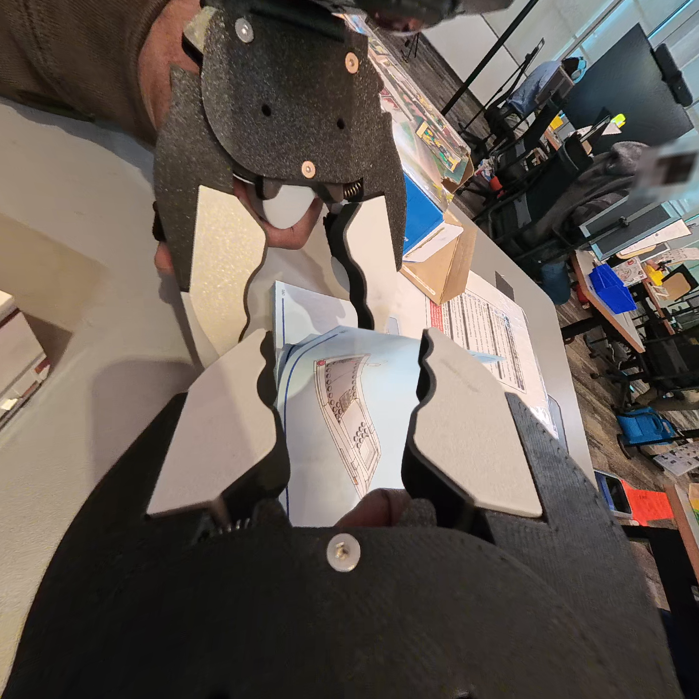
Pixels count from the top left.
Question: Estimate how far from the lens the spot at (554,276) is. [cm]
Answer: Roughly 202.8 centimeters.

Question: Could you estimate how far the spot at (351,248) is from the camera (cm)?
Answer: About 14.5 centimeters from the camera.

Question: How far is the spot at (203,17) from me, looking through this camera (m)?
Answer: Somewhere near 0.093 meters.

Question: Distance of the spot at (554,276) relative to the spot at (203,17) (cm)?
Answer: They're about 245.9 centimeters apart.

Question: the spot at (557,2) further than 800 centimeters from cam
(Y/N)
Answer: N

